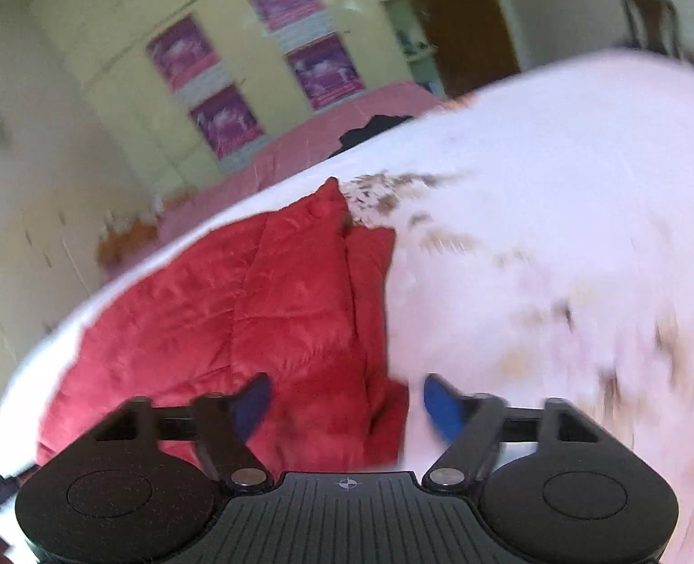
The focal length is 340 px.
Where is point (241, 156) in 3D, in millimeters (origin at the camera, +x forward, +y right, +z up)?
(2096, -705, 843)

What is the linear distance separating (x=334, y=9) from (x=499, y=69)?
144.6cm

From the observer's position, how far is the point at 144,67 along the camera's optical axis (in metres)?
1.55

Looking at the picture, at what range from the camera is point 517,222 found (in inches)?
7.96

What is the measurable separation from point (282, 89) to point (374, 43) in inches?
26.03

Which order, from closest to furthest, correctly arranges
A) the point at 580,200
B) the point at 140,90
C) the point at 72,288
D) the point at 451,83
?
the point at 580,200 < the point at 72,288 < the point at 140,90 < the point at 451,83

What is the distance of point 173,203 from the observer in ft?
6.05

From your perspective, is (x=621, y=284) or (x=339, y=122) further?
(x=339, y=122)

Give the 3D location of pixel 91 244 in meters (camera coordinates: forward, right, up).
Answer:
(1.384, -1.316, 0.212)

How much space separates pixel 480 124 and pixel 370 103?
1378 mm

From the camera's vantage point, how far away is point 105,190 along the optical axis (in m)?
1.59

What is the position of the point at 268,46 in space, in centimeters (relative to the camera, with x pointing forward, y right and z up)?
(168.8, -47.9, 145.9)

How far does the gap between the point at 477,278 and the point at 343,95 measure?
85.01 inches

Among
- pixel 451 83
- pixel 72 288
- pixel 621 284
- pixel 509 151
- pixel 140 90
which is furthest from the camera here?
pixel 451 83

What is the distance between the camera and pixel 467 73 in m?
2.20

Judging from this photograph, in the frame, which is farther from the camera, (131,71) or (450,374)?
(131,71)

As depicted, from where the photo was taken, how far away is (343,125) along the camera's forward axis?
56.67 inches

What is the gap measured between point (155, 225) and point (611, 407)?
6.272 feet

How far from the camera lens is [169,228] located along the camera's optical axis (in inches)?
62.02

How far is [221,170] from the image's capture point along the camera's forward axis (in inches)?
83.27

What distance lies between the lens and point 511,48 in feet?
6.78

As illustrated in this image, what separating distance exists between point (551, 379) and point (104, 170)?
2301mm

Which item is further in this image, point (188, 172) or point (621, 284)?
point (188, 172)
